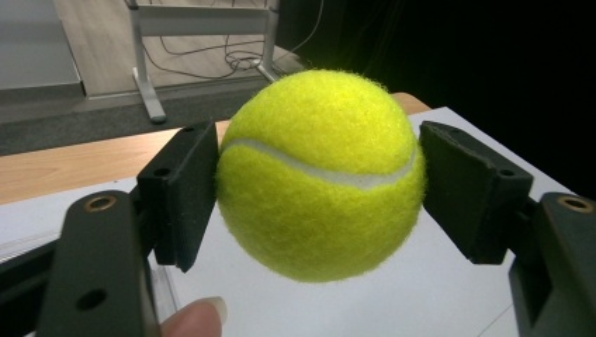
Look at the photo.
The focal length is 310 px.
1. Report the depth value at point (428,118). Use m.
Roughly 0.57 m
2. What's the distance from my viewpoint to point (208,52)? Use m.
Roughly 2.24 m
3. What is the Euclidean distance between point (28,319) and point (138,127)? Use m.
Roughly 1.61 m
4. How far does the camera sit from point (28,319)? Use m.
Roughly 0.06 m
